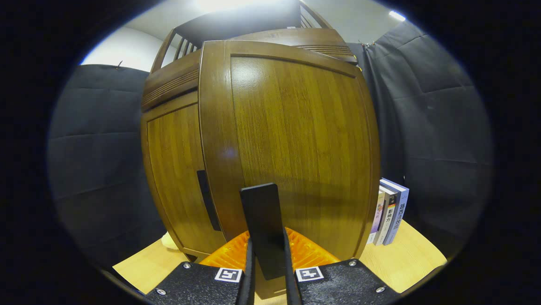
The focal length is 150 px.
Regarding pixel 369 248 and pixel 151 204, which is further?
pixel 151 204

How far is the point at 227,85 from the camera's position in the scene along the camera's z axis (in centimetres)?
14.5

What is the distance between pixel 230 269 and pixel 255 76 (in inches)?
8.16

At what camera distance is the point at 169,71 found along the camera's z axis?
27.9 centimetres

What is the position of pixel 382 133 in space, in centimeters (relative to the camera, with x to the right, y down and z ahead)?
(73.7, -15.3, 78.2)

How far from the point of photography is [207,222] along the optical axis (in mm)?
289

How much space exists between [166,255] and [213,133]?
0.674m

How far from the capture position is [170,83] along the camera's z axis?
278 mm

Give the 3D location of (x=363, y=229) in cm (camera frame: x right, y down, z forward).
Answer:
(20.1, 18.3, 23.7)

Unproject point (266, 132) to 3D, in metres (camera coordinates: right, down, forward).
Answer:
(-0.004, -0.025, 0.164)

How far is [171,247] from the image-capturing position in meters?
0.395

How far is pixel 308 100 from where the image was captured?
0.180 metres

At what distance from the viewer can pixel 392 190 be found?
0.330 meters

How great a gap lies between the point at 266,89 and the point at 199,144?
189mm

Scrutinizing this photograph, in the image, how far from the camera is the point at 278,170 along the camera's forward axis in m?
0.166

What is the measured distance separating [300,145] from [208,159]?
0.105 metres

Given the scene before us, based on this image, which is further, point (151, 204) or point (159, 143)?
point (151, 204)

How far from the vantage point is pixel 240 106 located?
0.153 m

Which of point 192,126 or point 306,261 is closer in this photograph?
point 306,261

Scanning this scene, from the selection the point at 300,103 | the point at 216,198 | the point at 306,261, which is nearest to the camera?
the point at 306,261

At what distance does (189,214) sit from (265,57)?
1.271 feet

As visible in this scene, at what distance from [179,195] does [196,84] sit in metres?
0.289

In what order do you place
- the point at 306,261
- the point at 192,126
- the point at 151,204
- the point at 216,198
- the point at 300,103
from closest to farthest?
1. the point at 306,261
2. the point at 216,198
3. the point at 300,103
4. the point at 192,126
5. the point at 151,204
